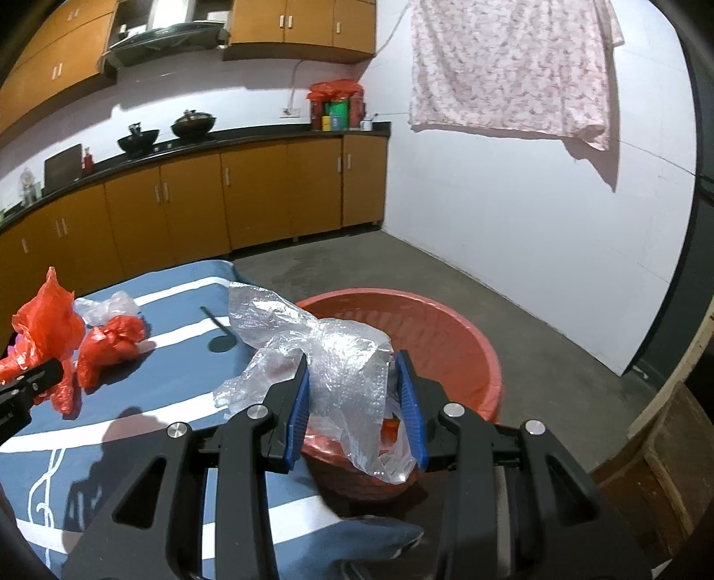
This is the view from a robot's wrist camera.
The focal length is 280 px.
Q: Please tell me the depth of the spot at x=350, y=157 as seen from the camera. A rough figure will do. Reply in plain English.
A: From where the picture was taken, the spot at x=350, y=157 is about 1.7 m away.
Q: Compare the depth of the spot at x=273, y=105 and the spot at x=388, y=280; which is closer to the camera? Reply in plain English.
A: Of the spot at x=273, y=105 and the spot at x=388, y=280, nearest the camera position is the spot at x=388, y=280.
Q: Next, the distance between the spot at x=478, y=200 and the spot at x=549, y=418. A rough figure will do. Reply in plain English.
A: The vector from the spot at x=478, y=200 to the spot at x=549, y=418 has a length of 1.1 m.
